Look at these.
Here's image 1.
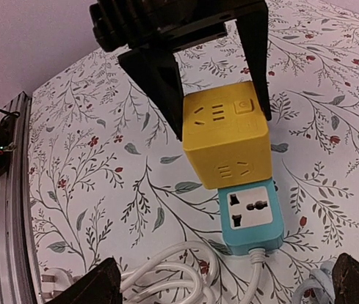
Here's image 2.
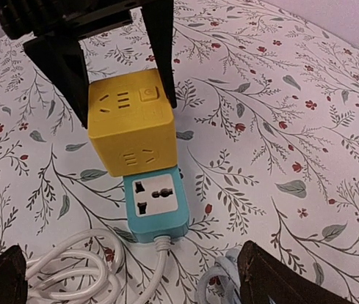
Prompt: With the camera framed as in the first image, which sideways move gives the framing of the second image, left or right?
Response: right

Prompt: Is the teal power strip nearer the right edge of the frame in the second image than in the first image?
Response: no

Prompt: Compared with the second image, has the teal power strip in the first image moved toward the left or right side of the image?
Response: right

